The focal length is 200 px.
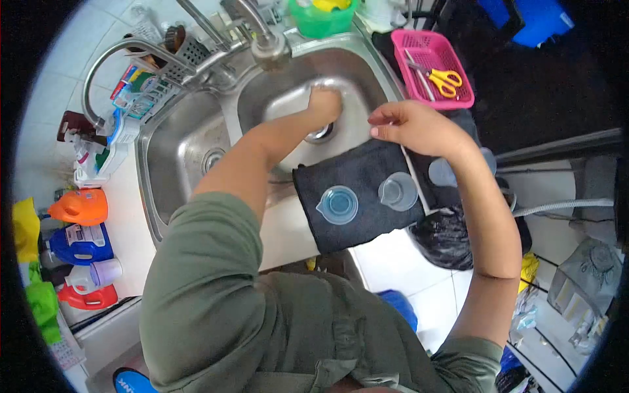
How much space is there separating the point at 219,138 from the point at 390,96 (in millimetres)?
517

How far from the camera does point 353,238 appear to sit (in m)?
0.349

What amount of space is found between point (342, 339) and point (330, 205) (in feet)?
0.588

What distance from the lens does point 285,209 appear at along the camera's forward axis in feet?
1.163

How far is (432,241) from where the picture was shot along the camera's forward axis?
909mm

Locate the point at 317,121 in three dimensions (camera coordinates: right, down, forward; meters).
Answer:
(-0.009, -0.162, 0.376)

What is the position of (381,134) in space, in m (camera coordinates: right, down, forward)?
(0.074, -0.085, 0.235)

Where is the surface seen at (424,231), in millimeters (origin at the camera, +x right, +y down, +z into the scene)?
(511, 143, 913)

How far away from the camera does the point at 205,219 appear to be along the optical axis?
5.80 inches

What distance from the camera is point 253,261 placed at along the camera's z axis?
172 mm

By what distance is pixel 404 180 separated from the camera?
0.275 m

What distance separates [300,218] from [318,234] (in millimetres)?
43

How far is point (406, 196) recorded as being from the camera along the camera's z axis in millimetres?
276

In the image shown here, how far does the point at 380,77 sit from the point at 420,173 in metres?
0.217

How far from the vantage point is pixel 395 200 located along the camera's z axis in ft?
0.906

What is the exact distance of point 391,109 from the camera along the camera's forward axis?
8.67 inches
